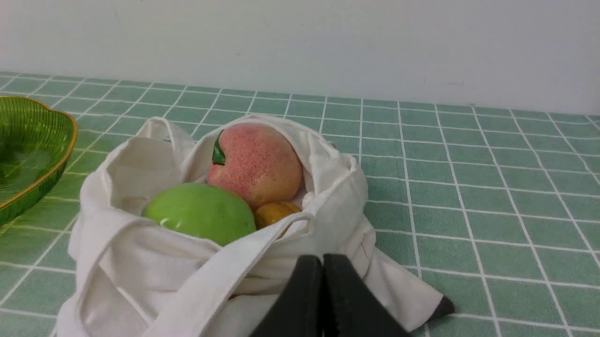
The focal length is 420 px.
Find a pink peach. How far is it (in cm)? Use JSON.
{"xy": [255, 162], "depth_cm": 33.1}
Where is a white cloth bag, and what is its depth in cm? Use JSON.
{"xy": [155, 272], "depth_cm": 24.6}
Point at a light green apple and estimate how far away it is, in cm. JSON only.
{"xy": [201, 212], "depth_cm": 27.3}
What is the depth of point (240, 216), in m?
0.29
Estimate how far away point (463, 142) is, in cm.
51.0
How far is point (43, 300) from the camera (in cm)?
30.0
